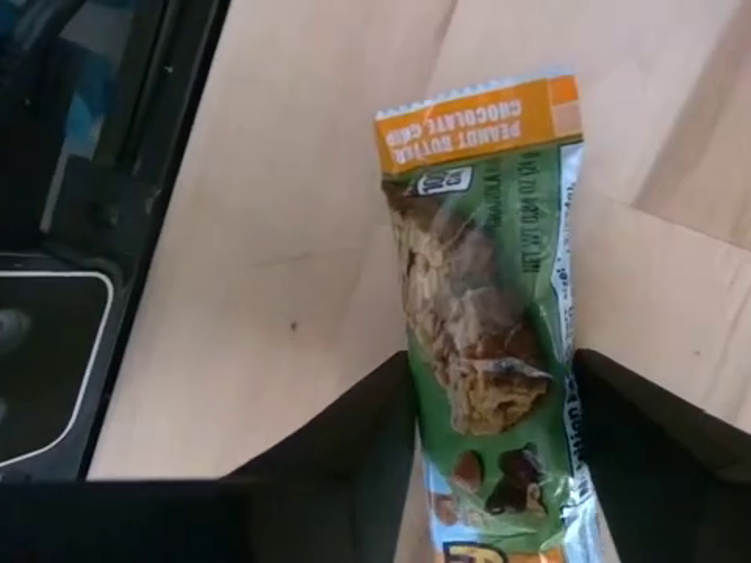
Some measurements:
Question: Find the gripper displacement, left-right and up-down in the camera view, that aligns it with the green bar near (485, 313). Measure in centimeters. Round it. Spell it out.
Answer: zero centimetres left / two centimetres up

